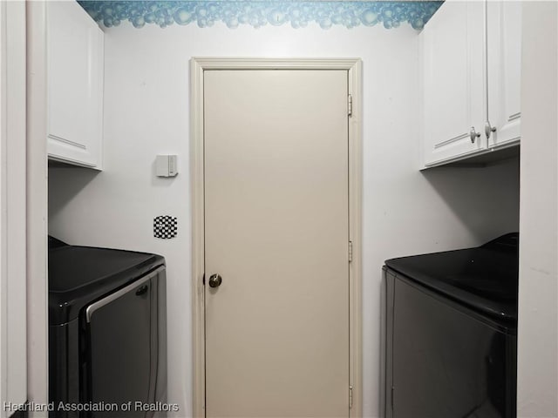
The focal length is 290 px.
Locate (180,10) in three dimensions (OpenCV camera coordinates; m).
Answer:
(-0.49, -0.99, 1.46)

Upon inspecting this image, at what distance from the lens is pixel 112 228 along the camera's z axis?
147cm

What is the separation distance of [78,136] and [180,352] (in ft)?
3.66

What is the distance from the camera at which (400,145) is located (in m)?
1.49

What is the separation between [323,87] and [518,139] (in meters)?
0.85

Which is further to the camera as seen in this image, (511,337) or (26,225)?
(511,337)

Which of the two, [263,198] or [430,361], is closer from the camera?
[430,361]

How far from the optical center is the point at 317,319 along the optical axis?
1.45 meters

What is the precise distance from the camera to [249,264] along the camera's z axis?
1.44 meters

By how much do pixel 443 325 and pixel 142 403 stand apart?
115 cm

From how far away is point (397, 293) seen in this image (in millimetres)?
1279

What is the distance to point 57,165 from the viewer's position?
1.46m

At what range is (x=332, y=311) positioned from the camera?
1.46 meters

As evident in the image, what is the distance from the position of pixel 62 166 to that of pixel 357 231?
4.98 feet

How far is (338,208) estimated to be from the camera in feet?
4.78

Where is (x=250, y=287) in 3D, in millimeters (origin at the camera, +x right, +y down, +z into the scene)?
(-140, 390, 1443)

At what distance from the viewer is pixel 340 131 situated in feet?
4.77

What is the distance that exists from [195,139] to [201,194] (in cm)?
27

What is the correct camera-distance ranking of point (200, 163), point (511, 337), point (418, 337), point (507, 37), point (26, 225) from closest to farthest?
1. point (26, 225)
2. point (511, 337)
3. point (507, 37)
4. point (418, 337)
5. point (200, 163)

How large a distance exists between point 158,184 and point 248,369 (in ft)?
3.36

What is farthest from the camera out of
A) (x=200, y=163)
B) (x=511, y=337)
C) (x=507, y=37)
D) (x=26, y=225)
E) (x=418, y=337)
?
(x=200, y=163)

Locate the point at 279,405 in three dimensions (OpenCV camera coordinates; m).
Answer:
(0.00, 0.97, 1.45)

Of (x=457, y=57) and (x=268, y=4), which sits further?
(x=268, y=4)
